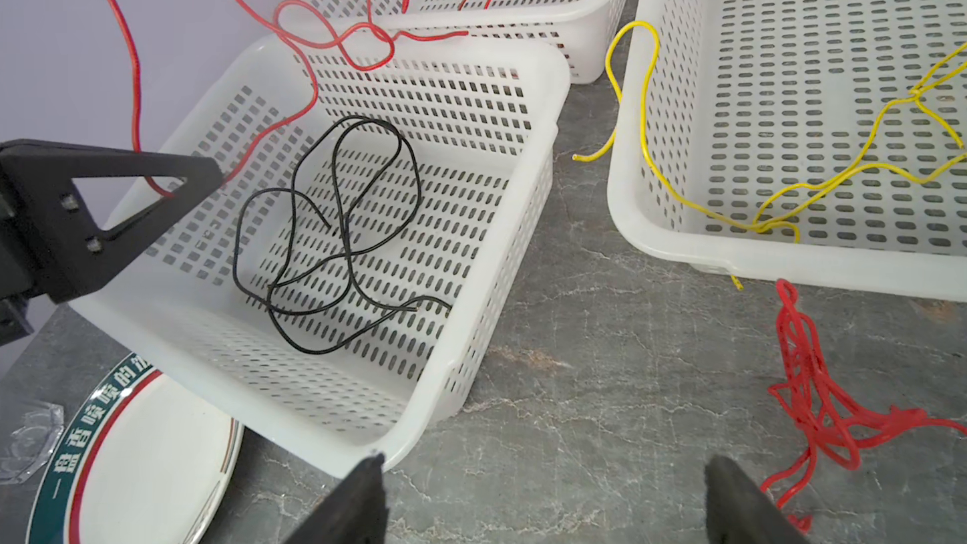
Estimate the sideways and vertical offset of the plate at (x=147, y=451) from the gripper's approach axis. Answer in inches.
Left: 13 inches / down: 9 inches
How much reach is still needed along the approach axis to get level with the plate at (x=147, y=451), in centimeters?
About 20 centimeters
